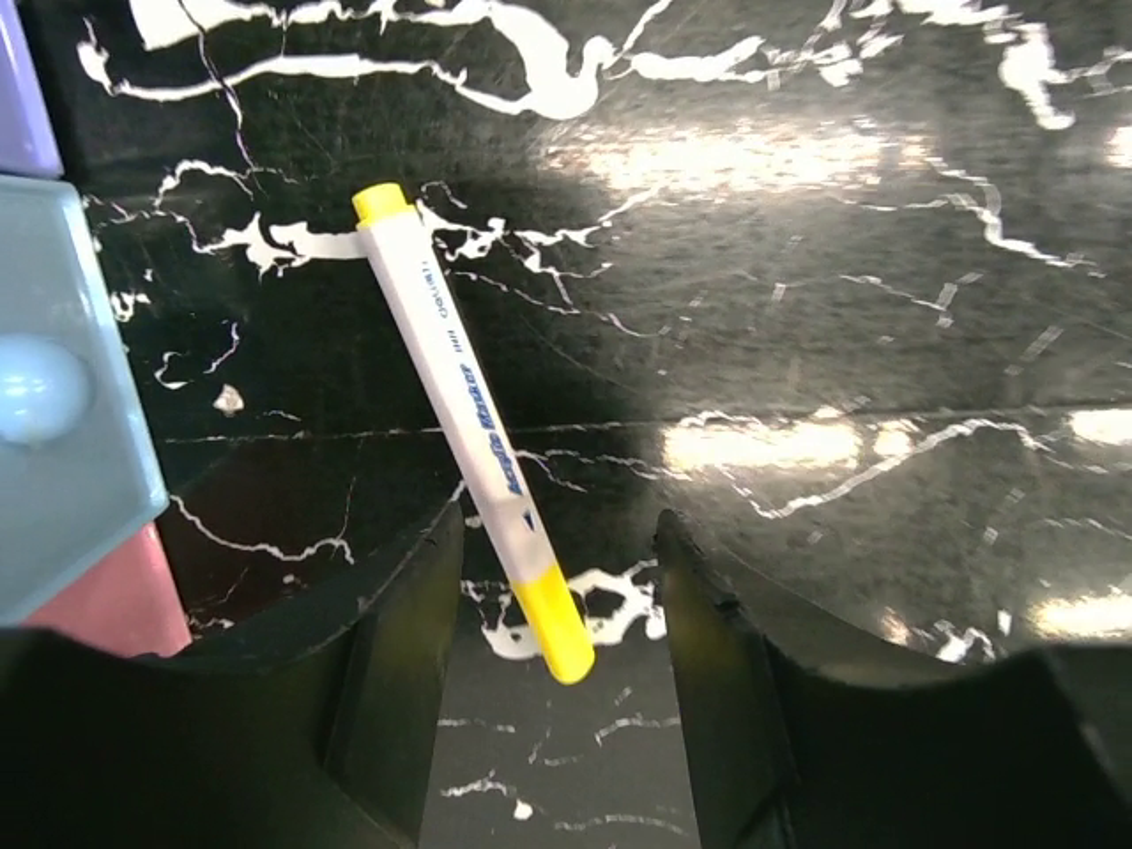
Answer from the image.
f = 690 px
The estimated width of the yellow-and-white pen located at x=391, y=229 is 1.2 cm.
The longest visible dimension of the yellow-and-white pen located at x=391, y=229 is 12.4 cm.
